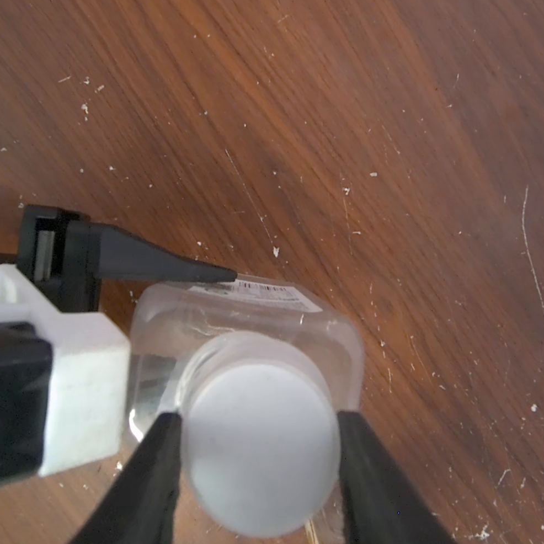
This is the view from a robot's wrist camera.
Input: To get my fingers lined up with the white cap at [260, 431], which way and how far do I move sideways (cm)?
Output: Right by 0.3 cm
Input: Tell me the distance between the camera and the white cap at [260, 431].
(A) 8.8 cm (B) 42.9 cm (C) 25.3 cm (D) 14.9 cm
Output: (A) 8.8 cm
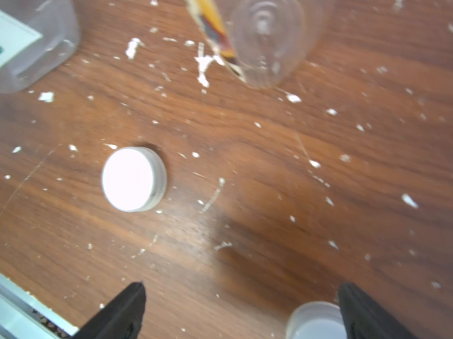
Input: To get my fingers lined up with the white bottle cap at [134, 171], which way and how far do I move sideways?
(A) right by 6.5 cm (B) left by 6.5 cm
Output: (B) left by 6.5 cm
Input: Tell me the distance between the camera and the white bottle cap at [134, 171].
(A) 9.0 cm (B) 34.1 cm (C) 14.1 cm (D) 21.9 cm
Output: (C) 14.1 cm
